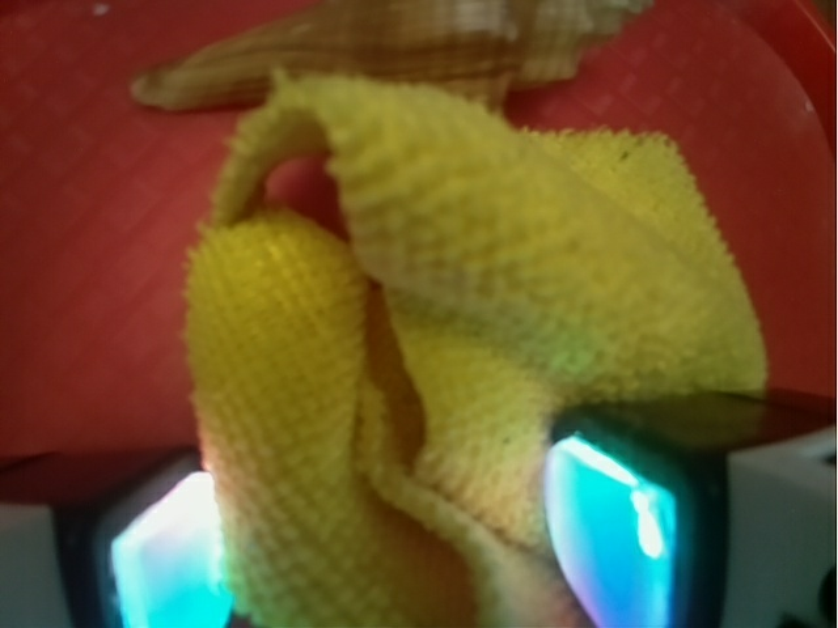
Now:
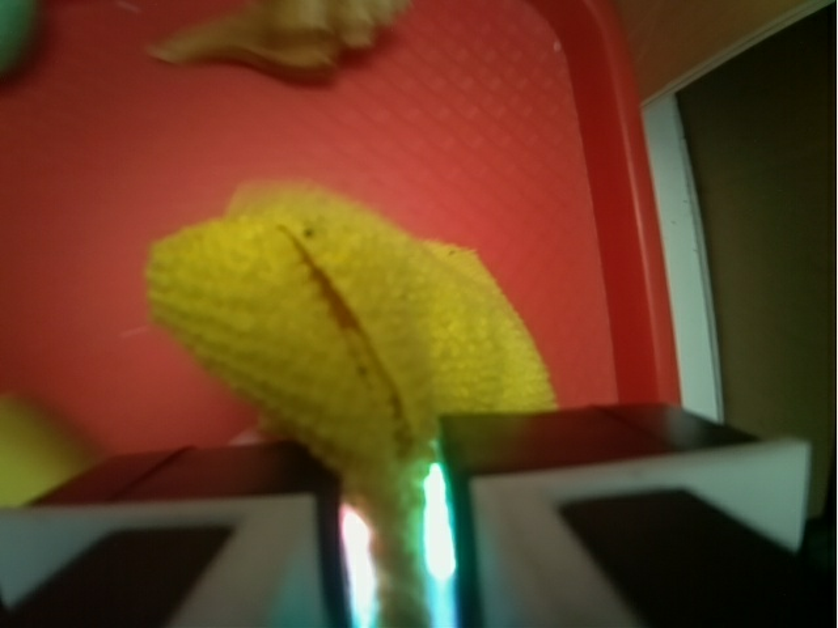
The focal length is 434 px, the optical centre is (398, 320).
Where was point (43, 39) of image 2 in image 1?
out of view
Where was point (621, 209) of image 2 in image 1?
out of view
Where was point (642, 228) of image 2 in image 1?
out of view
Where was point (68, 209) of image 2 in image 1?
out of view
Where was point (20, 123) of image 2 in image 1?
out of view
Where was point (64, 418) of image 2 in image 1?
out of view
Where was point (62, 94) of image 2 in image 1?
out of view
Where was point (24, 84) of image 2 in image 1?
out of view
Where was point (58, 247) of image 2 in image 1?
out of view
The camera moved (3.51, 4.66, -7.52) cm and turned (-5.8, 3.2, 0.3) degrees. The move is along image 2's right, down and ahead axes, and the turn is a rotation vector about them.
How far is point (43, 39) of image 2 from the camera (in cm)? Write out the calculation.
In image 1: out of view, so can't triangulate
Depth by eye ≈ 13.2 cm
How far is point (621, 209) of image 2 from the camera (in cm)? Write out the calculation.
In image 1: out of view, so can't triangulate
Depth by eye ≈ 16.1 cm
